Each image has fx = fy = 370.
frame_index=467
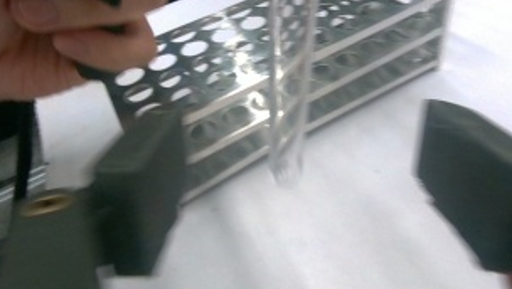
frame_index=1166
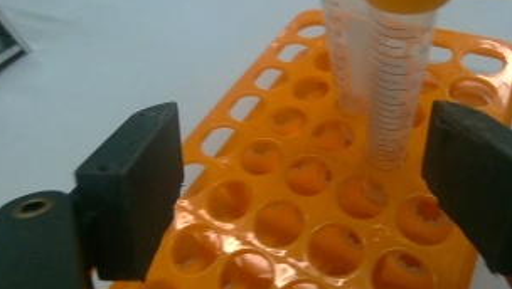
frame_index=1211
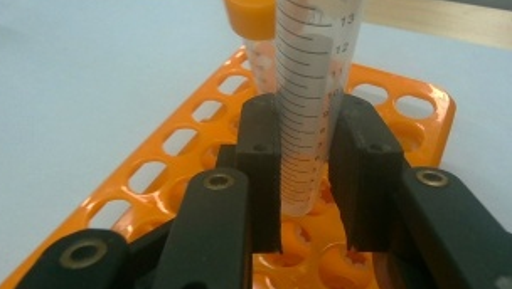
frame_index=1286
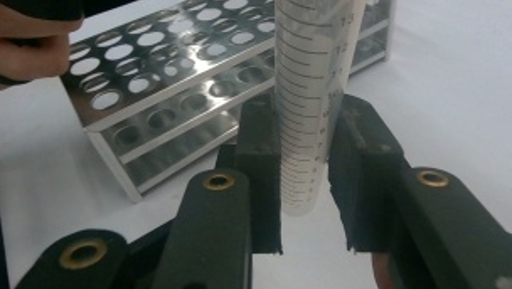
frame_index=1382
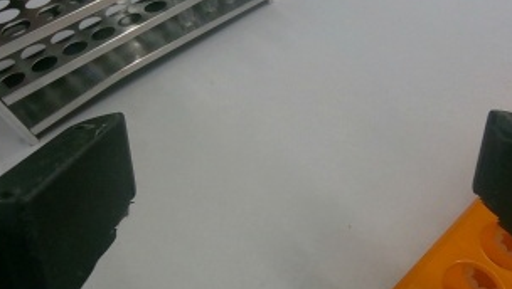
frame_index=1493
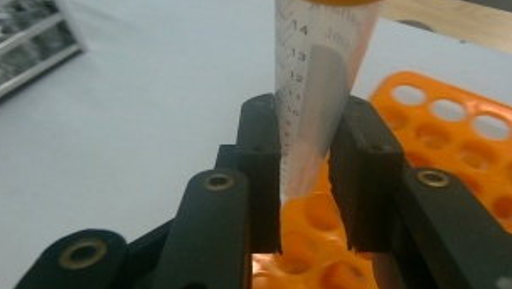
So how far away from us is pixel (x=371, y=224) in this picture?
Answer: 80 millimeters.
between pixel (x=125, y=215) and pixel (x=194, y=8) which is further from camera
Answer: Pixel (x=194, y=8).
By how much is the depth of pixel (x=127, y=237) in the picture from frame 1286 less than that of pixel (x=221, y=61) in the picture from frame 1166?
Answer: 46 millimeters.
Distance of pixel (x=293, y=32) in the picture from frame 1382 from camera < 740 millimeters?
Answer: Yes.
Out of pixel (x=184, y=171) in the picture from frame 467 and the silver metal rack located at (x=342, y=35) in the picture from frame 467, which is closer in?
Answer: Pixel (x=184, y=171) in the picture from frame 467.
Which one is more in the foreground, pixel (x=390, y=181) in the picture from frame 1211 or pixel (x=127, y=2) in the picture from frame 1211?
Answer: Pixel (x=390, y=181) in the picture from frame 1211.
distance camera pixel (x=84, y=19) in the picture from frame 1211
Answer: 354 millimeters.
